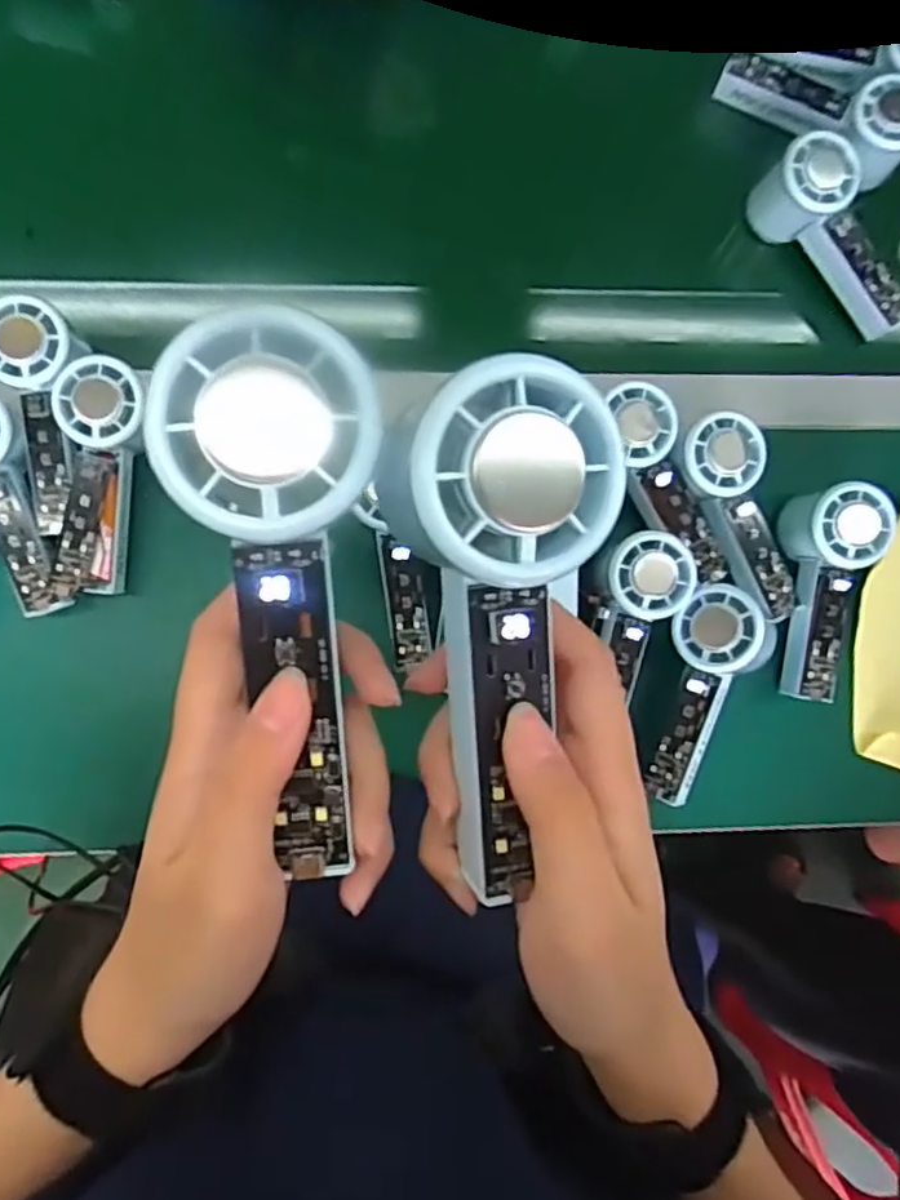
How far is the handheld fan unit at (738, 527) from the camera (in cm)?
54.1
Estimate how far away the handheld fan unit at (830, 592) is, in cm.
54.9
